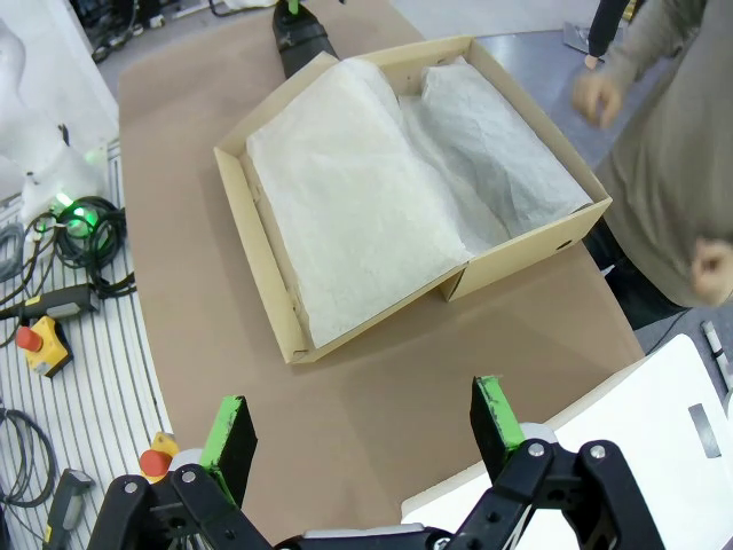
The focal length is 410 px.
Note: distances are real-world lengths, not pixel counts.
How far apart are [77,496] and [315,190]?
1.997 feet

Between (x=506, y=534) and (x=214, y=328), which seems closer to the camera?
(x=506, y=534)

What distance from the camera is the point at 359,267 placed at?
44.7cm

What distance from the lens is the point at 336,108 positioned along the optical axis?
48.8cm

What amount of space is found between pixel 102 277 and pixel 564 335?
2.504 ft

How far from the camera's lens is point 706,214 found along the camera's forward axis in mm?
419

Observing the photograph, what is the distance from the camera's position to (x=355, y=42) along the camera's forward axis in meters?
0.697

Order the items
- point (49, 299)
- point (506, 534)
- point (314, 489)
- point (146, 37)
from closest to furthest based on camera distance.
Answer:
point (506, 534) < point (314, 489) < point (49, 299) < point (146, 37)

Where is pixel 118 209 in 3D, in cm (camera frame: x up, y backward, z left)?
(14.8, -71.2, 49.4)

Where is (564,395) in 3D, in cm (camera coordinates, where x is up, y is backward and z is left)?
(-13.6, -45.2, -23.9)

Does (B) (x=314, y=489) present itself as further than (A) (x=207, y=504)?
Yes

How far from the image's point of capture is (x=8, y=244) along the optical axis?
643 mm

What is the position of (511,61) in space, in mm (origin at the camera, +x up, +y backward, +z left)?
(1276, -2043, -827)

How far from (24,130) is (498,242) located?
0.781 meters

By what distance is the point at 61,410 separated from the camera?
56.9 cm

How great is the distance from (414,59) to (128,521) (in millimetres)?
612

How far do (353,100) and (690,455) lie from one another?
1.917 ft

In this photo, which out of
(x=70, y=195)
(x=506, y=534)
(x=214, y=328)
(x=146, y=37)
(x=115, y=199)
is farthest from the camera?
(x=146, y=37)

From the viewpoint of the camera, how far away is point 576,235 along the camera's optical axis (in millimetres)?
478

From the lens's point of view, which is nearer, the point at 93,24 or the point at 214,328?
the point at 214,328

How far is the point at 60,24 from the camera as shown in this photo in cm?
54.7

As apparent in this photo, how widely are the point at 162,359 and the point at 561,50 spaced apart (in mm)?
2734

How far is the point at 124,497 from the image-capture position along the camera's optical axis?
0.079 metres
